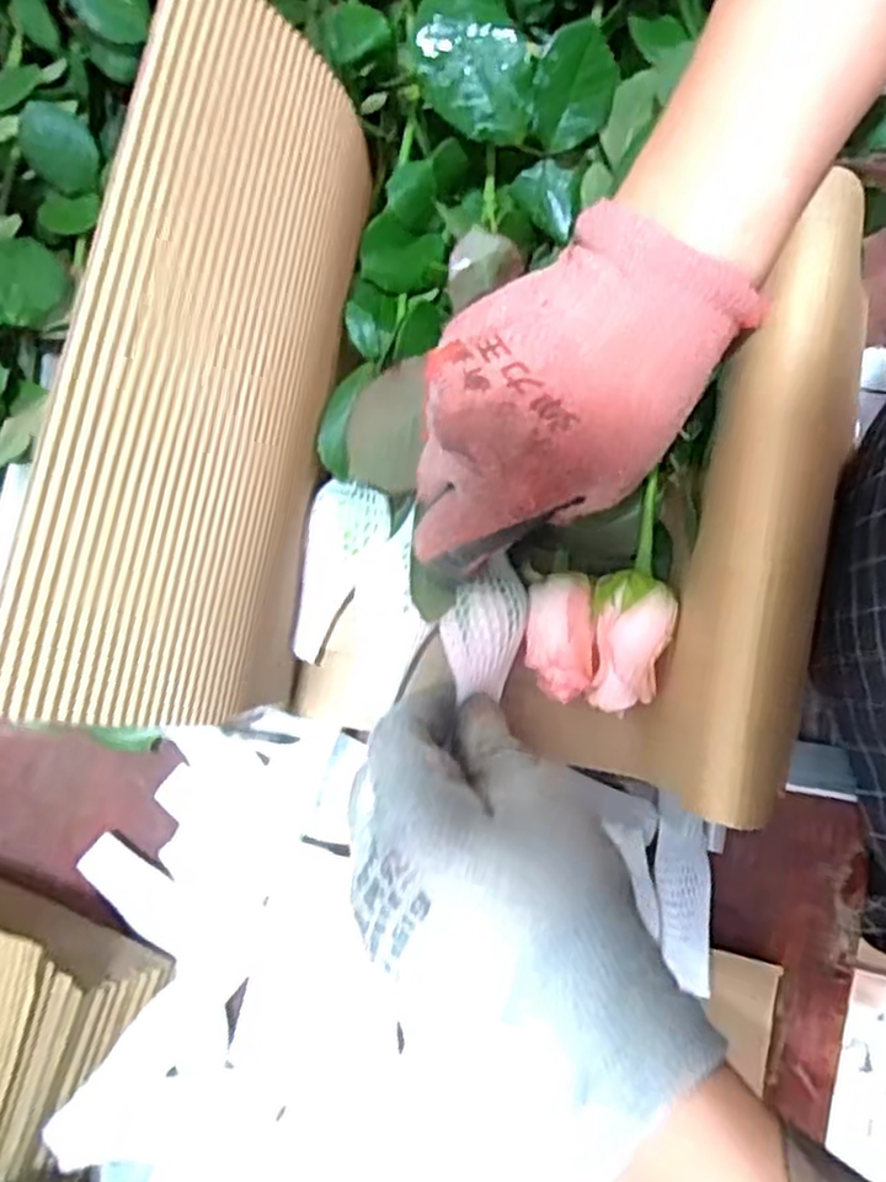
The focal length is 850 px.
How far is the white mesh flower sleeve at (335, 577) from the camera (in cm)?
32.5
